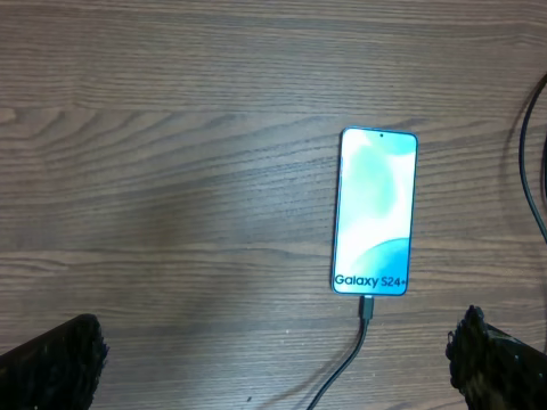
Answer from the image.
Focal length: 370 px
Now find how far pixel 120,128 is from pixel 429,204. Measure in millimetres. 301 millimetres
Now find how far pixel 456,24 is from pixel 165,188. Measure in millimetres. 330 millimetres
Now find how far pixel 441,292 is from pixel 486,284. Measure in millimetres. 50 millimetres
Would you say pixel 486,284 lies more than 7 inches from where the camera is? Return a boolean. true
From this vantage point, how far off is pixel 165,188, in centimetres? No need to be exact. 34 centimetres
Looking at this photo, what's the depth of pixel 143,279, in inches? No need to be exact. 13 inches
